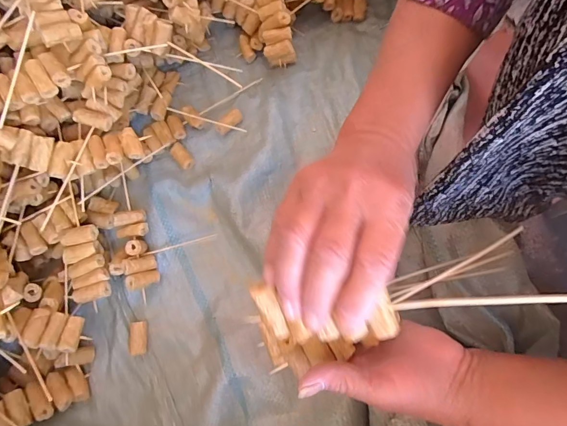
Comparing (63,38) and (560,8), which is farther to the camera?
(63,38)

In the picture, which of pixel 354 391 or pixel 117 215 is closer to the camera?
pixel 354 391

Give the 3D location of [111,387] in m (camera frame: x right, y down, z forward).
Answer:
(-0.204, 0.206, 0.453)

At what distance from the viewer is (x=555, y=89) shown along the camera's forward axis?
0.657ft

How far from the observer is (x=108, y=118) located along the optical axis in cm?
44.7

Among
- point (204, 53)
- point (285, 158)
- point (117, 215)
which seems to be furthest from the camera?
point (204, 53)

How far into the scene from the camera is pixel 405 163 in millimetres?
256

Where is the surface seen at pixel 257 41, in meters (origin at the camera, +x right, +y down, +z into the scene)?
(-0.037, -0.248, 0.547)

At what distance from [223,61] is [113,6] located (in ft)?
0.536

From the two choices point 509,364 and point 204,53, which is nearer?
point 509,364

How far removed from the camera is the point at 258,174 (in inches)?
19.61

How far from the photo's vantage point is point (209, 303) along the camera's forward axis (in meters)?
0.478

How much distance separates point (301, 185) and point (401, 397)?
0.530ft

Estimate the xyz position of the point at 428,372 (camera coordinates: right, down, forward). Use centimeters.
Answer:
(10.3, 11.3, 27.5)

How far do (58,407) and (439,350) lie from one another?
39.5 centimetres

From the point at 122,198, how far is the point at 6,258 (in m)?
0.147

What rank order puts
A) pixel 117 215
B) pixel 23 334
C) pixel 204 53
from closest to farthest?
pixel 23 334 → pixel 117 215 → pixel 204 53

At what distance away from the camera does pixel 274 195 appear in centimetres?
49.8

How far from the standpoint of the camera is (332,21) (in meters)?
0.589

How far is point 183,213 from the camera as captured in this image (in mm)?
508

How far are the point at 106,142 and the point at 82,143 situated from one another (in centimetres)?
2.9

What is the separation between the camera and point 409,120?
0.274m

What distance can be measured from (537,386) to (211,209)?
384mm
